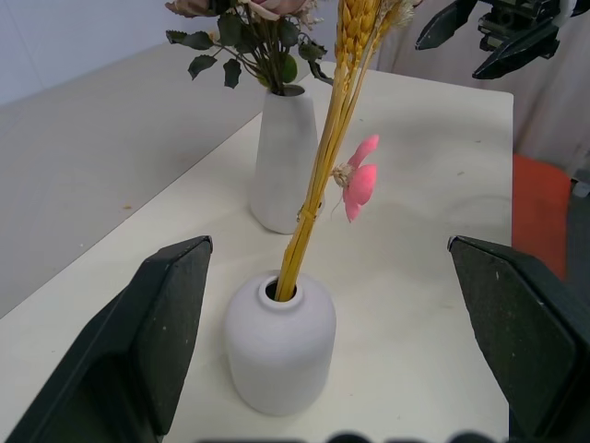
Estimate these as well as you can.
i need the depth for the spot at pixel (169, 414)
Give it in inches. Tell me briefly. 2.8 in from the camera.
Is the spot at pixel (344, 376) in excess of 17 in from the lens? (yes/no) No
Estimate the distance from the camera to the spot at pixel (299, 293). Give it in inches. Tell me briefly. Looks like 8.4 in.
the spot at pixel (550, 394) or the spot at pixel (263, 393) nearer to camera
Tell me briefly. The spot at pixel (550, 394) is closer.
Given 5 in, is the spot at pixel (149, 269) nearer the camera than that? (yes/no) Yes
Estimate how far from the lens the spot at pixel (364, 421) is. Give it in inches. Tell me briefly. It's 9.7 in away.
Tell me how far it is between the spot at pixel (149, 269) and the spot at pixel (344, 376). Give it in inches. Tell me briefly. That's roughly 9.0 in.
